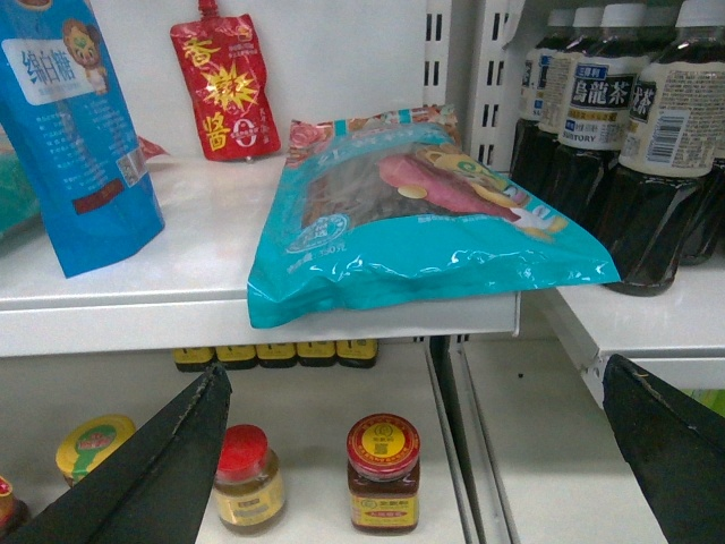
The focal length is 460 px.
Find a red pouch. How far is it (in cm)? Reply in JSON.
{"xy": [218, 48], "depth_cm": 50.3}
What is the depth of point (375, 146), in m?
0.413
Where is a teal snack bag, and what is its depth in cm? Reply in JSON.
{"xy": [64, 113], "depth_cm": 27.4}
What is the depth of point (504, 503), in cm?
49.7
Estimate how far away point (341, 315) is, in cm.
26.7
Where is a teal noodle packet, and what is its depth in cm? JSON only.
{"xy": [386, 218], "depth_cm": 27.7}
